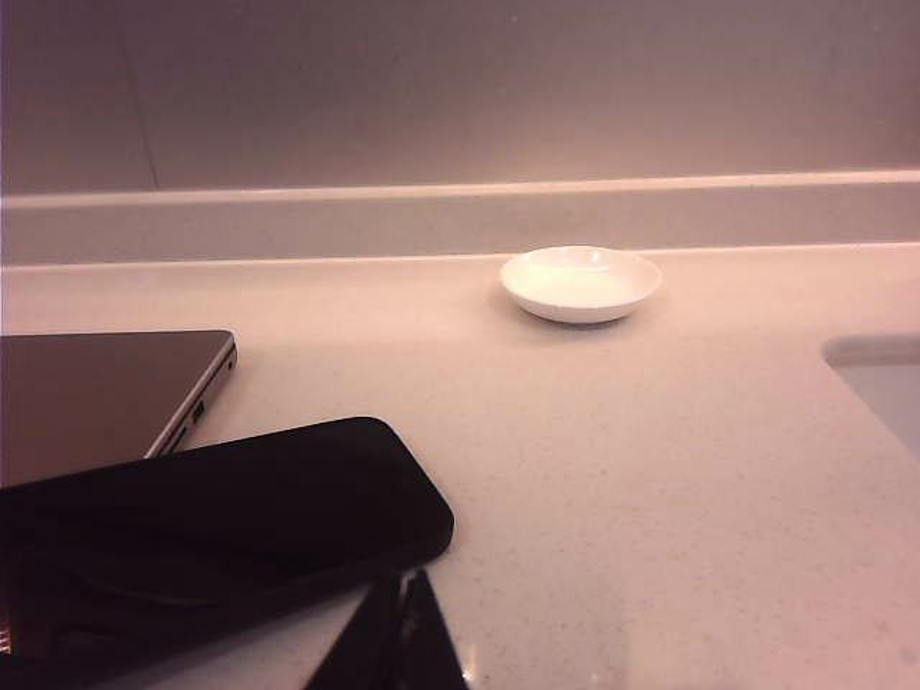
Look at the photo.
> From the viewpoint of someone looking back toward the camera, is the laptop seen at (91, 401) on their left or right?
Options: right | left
right
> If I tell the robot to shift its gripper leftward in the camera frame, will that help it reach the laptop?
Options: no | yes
yes
